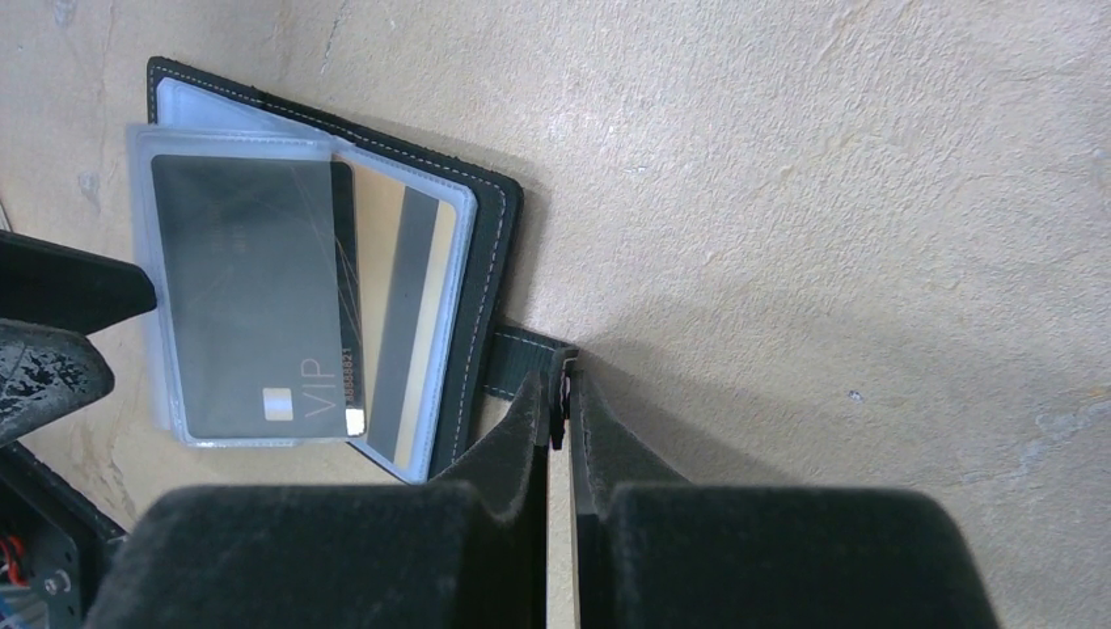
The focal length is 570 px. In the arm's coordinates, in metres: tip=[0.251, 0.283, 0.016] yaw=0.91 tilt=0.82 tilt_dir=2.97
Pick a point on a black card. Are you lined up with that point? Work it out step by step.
Black card: at (252, 212)
Going straight down, the gripper lands at: (573, 374)
Error right in the picture ≈ -0.087 m
Error up in the picture ≈ 0.044 m
Picture right, in the arm's axes = (cos(yaw), sin(yaw)) = (cos(0.91), sin(0.91)) = (0.614, 0.790)
Picture up, in the arm's axes = (-sin(yaw), cos(yaw)) = (-0.790, 0.614)
Move = error right * picture right + error up * picture up = -0.087 * (0.614, 0.790) + 0.044 * (-0.790, 0.614) = (-0.088, -0.042) m
Goal = tip + move = (0.251, 0.283) + (-0.088, -0.042) = (0.163, 0.241) m
Length of the move = sqrt((-0.088)^2 + (-0.042)^2) = 0.098 m
Lined up (within 0.02 m)? 0.098 >= 0.02, so no
